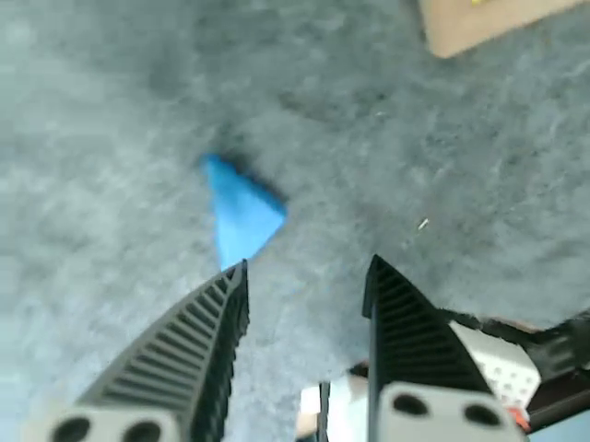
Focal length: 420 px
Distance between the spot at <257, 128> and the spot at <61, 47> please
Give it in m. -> 0.05 m.
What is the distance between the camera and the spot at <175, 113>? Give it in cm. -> 11 cm.
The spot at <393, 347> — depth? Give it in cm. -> 9 cm.
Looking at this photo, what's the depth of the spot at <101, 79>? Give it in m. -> 0.10 m.
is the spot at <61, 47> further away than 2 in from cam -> Yes.
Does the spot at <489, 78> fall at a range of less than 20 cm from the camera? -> Yes.
